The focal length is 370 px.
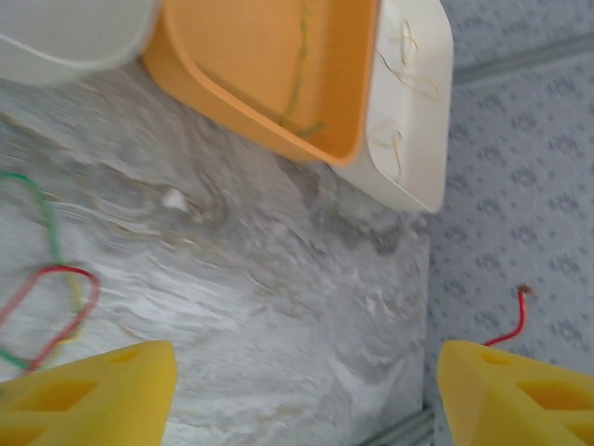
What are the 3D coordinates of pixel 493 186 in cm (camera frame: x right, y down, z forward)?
(40.2, -7.8, 75.8)

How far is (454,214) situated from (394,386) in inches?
15.45

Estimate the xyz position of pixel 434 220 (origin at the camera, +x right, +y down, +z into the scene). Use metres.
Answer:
(0.303, -0.007, 0.826)

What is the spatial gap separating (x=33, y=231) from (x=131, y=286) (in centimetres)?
7.7

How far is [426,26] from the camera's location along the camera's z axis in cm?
64.4

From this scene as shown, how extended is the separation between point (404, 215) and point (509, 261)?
0.815 ft

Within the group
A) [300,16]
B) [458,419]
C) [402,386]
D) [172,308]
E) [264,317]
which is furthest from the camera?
[402,386]

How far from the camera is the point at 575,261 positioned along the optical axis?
2.129ft

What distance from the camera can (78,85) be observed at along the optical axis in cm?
25.6

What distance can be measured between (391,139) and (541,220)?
0.347m

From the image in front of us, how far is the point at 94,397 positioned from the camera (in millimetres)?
64

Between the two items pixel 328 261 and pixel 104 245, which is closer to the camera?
pixel 104 245

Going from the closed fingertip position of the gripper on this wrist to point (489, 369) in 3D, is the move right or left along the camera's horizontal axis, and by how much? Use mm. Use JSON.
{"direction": "right", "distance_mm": 37}

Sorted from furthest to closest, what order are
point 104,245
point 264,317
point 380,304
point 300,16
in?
1. point 380,304
2. point 300,16
3. point 264,317
4. point 104,245

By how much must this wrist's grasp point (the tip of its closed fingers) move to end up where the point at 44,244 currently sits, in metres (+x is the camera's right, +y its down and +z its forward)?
(-0.172, -0.021, 0.146)

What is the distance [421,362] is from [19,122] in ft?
2.369

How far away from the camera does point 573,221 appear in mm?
661

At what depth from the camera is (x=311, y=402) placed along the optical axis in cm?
44.9

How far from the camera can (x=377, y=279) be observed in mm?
581

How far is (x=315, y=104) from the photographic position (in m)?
0.445

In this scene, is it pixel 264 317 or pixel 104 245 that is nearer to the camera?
pixel 104 245

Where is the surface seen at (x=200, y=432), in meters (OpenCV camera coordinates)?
(-0.091, 0.189, 0.327)

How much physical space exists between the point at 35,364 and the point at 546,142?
846 mm

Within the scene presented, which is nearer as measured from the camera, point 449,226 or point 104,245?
point 104,245

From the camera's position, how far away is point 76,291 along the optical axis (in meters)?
0.253

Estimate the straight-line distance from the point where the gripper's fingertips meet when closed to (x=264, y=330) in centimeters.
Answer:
31.0

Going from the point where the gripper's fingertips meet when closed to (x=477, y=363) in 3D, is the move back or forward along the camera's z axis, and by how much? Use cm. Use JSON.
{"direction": "back", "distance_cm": 1.7}
